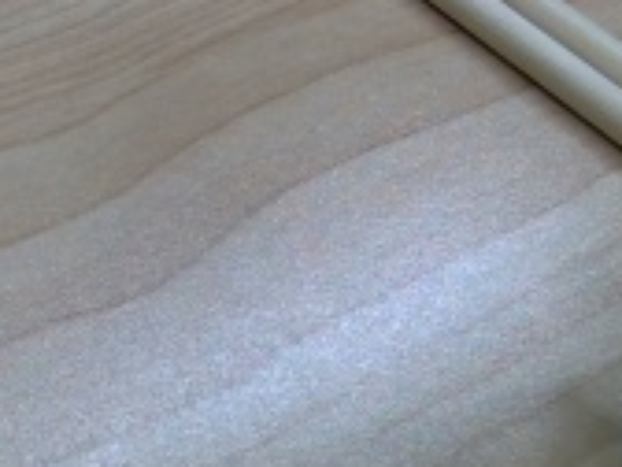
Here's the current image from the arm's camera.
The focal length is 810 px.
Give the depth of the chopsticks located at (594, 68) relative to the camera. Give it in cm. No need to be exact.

13

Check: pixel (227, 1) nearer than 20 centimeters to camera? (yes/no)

Yes.

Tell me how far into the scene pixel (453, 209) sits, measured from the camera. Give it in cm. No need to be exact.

12

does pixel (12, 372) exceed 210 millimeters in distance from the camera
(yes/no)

No.

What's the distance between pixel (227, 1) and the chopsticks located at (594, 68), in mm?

56

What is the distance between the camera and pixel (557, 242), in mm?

116

